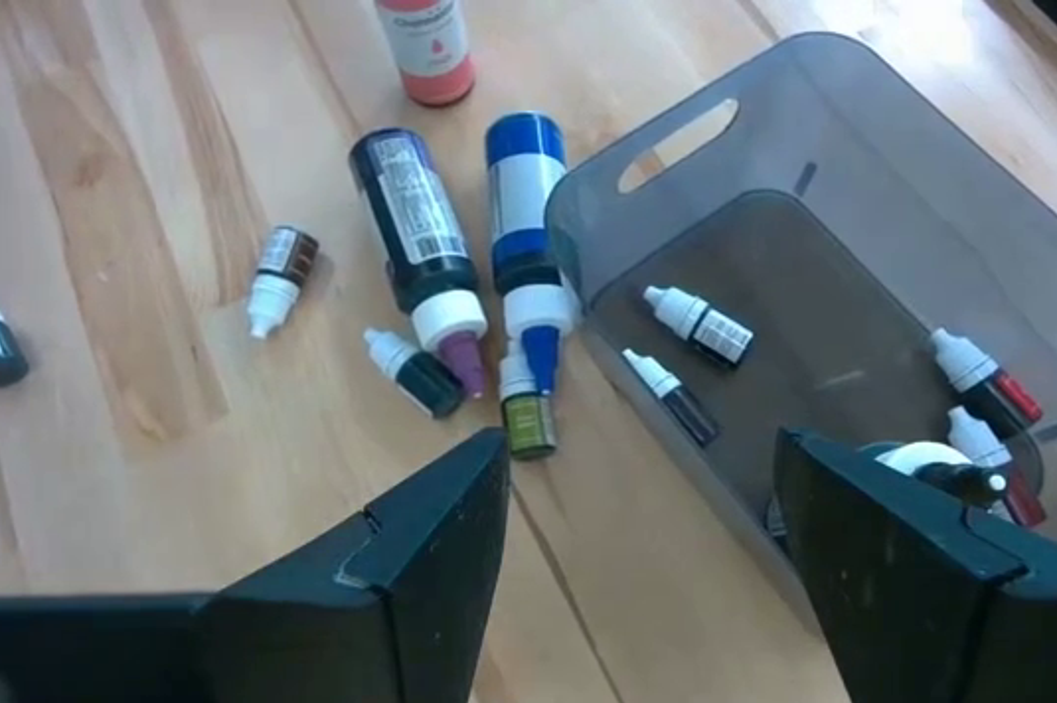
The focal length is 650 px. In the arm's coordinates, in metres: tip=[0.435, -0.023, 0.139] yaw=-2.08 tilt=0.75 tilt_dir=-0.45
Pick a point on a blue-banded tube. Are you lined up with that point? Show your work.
Blue-banded tube: at (526, 158)
Where the gripper would land if lowered straight down: (645, 549)
Gap right in the image: about -0.046 m
Gap up in the image: about 0.152 m
Image right, in the arm's axes = (cos(yaw), sin(yaw)) = (cos(-2.08), sin(-2.08)) = (-0.487, -0.873)
Image up, in the arm's axes = (-sin(yaw), cos(yaw)) = (0.873, -0.487)
Move = gap right * image right + gap up * image up = -0.046 * (-0.487, -0.873) + 0.152 * (0.873, -0.487) = (0.155, -0.034) m
New position = tip + move = (0.435, -0.023) + (0.155, -0.034) = (0.590, -0.057) m
Distance to move = sqrt(0.155^2 + (-0.034)^2) = 0.159 m
Lined up (within 0.02 m)? 0.159 >= 0.02, so no
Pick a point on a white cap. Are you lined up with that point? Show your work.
White cap: at (271, 299)
Where the gripper would land if lowered straight down: (645, 549)
Gap right in the image: about -0.154 m
Gap up in the image: about 0.099 m
Image right, in the arm's axes = (cos(yaw), sin(yaw)) = (cos(-2.08), sin(-2.08)) = (-0.487, -0.873)
Image up, in the arm's axes = (-sin(yaw), cos(yaw)) = (0.873, -0.487)
Move = gap right * image right + gap up * image up = -0.154 * (-0.487, -0.873) + 0.099 * (0.873, -0.487) = (0.161, 0.086) m
New position = tip + move = (0.435, -0.023) + (0.161, 0.086) = (0.596, 0.063) m
Distance to move = sqrt(0.161^2 + 0.086^2) = 0.183 m
Lined up (within 0.02 m)? 0.183 >= 0.02, so no
